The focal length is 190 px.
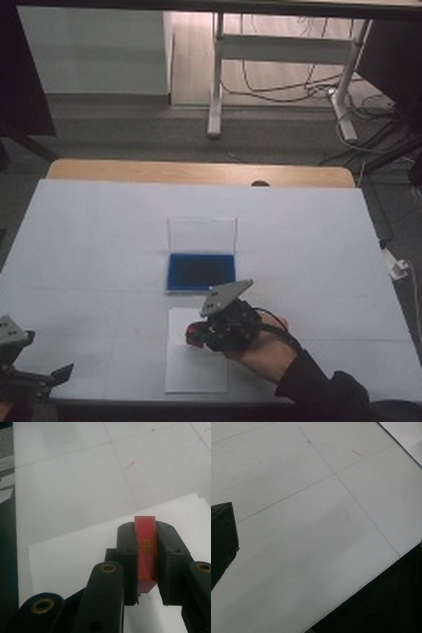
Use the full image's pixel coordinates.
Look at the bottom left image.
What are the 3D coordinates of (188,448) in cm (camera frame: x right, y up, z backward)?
(8.6, 8.1, -18.8)

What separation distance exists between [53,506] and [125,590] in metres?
0.13

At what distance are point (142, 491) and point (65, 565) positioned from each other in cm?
9.4

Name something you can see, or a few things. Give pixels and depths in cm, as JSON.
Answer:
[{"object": "sheet", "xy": [73, 554], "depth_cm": 15.7}]

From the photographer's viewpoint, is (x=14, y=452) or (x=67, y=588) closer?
(x=67, y=588)

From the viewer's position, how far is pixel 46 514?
0.18 metres

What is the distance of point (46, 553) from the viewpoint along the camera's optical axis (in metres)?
0.16

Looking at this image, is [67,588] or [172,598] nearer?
[172,598]

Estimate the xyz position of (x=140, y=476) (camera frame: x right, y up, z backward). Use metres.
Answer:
(0.034, 0.049, -0.182)

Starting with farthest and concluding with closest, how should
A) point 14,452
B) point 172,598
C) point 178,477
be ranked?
1. point 14,452
2. point 178,477
3. point 172,598

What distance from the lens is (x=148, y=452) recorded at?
0.638 ft

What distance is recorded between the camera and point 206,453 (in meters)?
0.18

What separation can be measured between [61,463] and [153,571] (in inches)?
6.39

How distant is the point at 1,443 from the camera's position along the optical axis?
1272 millimetres

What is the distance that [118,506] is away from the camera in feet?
0.56

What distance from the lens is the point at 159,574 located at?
8.4 cm

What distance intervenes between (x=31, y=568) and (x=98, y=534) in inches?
2.30

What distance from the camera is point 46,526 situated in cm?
17.5
